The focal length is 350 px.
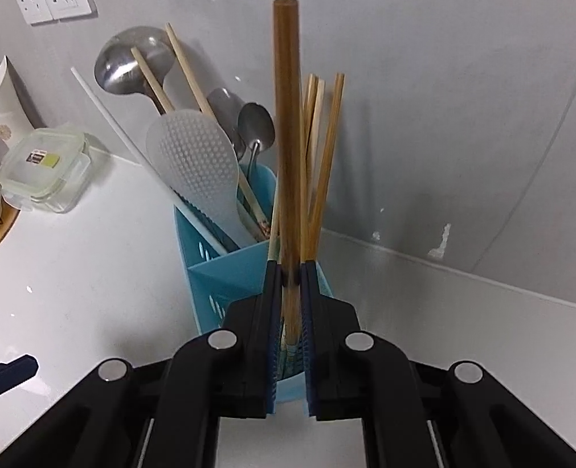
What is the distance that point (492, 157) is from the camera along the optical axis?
0.678 ft

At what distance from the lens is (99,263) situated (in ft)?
1.29

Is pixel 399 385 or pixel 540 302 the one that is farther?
pixel 540 302

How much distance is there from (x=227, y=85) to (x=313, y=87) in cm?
10.2

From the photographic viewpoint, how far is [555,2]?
4.15 inches

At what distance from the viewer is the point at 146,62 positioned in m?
0.20

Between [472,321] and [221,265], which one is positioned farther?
[472,321]

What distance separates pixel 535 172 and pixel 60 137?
1.934 ft

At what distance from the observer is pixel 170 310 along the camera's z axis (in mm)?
354

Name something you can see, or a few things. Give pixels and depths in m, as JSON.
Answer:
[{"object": "brown chopstick", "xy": [288, 134], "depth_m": 0.091}]

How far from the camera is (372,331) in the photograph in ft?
1.05

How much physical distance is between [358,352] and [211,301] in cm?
19.5

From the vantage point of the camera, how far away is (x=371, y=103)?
22.0 cm

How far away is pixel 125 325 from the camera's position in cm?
34.8

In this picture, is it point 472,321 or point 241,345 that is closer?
point 241,345

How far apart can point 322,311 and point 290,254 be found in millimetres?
32

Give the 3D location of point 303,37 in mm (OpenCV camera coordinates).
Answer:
(10, -124, 198)

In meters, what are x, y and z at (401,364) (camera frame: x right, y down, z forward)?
(0.026, 0.031, 0.075)
